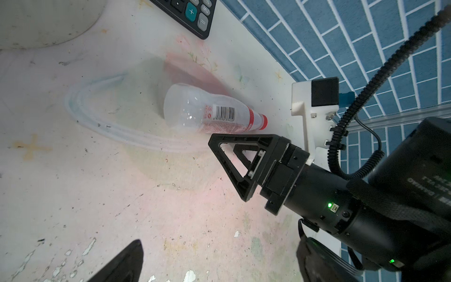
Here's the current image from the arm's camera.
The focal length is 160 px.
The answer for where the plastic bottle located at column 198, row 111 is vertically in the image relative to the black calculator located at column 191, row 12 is down.
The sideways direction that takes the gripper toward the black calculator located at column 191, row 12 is left.
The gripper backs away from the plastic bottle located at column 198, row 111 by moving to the right.
